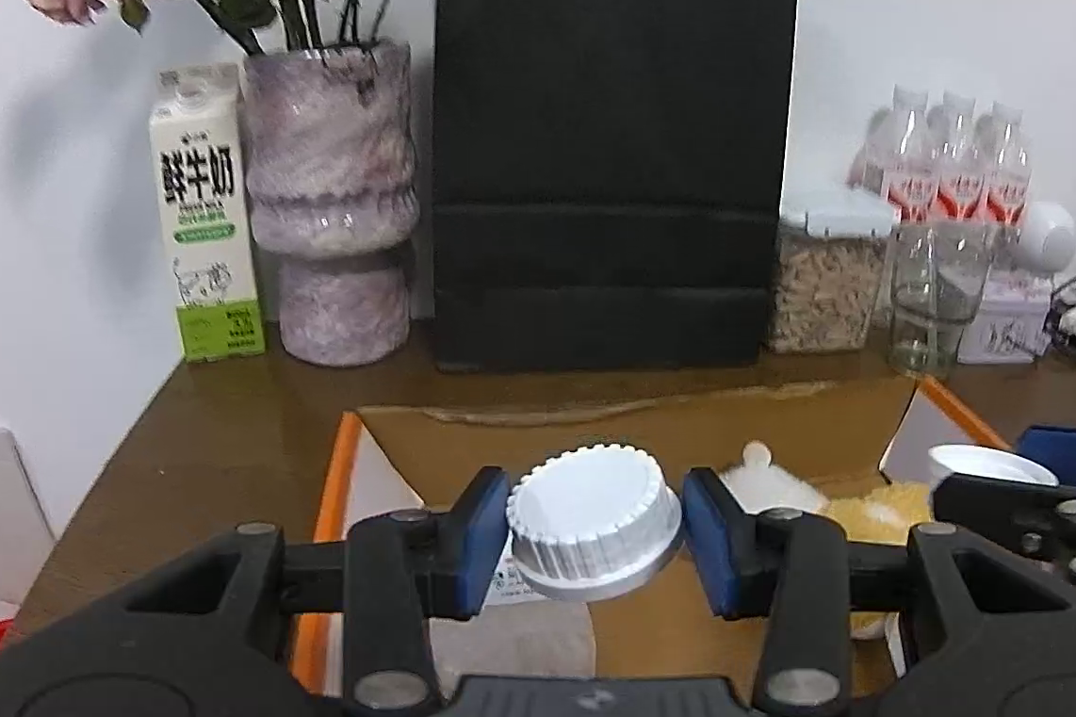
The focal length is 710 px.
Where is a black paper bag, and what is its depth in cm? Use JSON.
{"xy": [606, 153], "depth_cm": 48.7}
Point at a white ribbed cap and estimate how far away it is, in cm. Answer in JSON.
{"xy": [582, 511], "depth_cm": 13.7}
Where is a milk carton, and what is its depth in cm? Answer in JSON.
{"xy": [205, 219], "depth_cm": 47.8}
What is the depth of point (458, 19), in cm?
44.1
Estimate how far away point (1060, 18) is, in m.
0.585
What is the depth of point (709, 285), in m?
0.531
